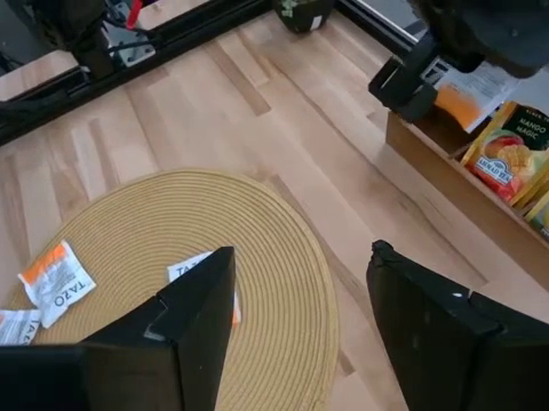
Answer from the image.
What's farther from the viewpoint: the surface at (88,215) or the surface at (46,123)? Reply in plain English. The surface at (46,123) sits farther back.
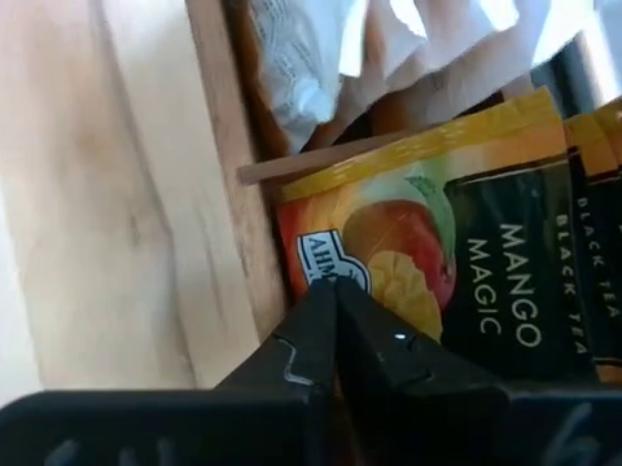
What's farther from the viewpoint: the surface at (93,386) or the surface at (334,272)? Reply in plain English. The surface at (93,386) sits farther back.
